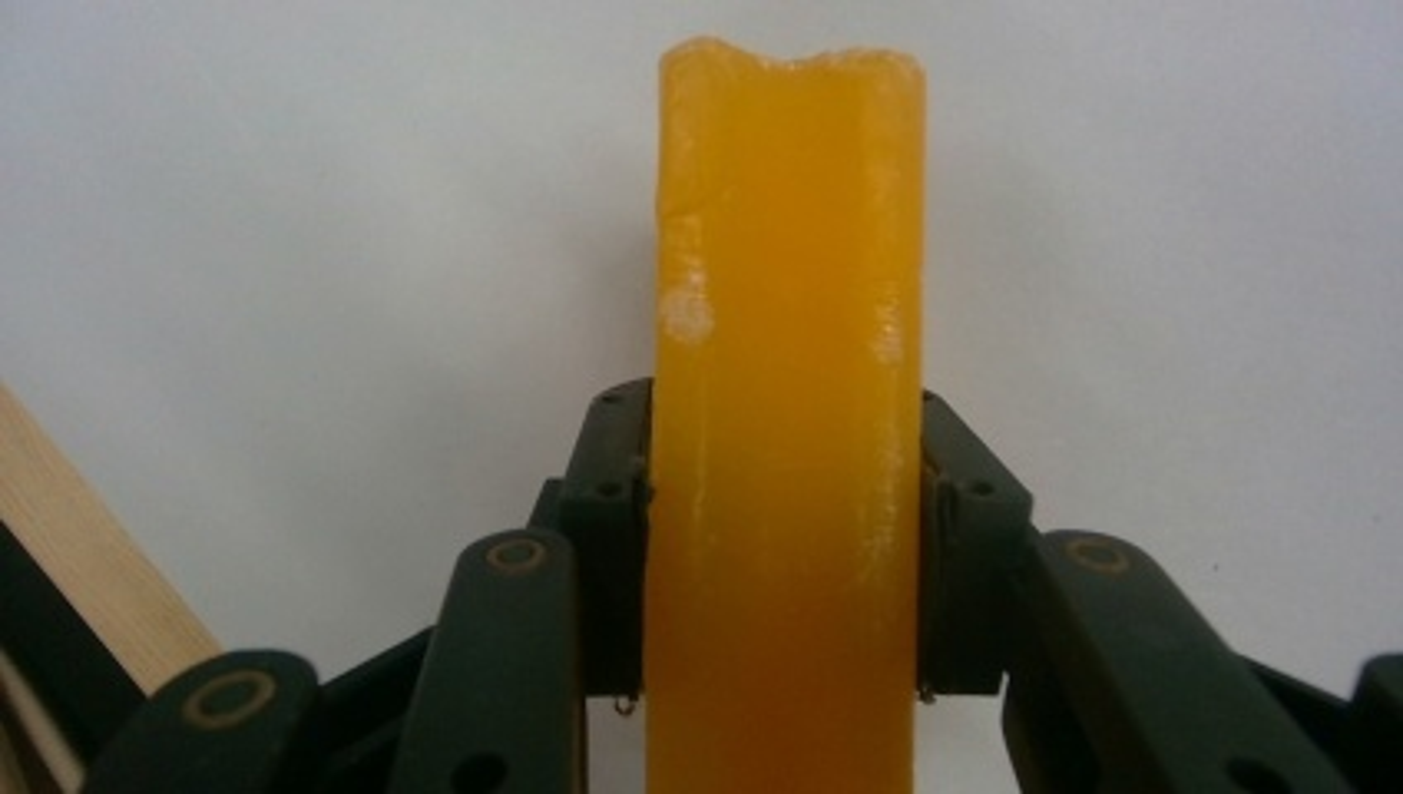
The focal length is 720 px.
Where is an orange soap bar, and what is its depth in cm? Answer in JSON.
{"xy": [792, 170], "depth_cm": 8.1}
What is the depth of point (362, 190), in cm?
14.2
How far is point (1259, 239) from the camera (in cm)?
14.0
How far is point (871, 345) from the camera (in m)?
0.080
